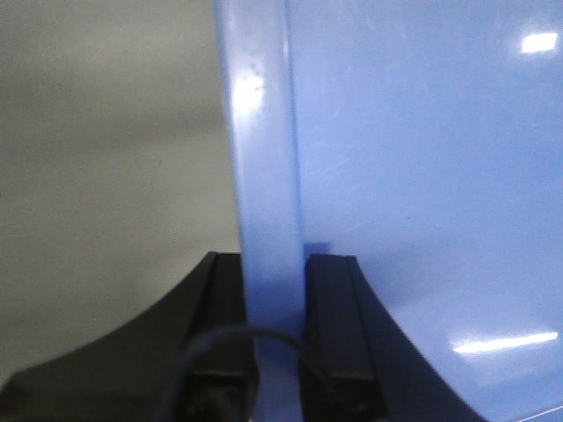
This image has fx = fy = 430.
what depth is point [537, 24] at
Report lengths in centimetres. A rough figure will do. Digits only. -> 13
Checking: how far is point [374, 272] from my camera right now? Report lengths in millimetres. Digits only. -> 142
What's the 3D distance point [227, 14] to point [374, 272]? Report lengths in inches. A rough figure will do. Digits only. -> 4
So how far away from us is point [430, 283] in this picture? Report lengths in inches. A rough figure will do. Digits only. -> 6
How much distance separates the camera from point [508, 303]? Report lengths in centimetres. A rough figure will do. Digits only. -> 15
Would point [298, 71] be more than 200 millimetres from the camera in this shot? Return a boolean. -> False
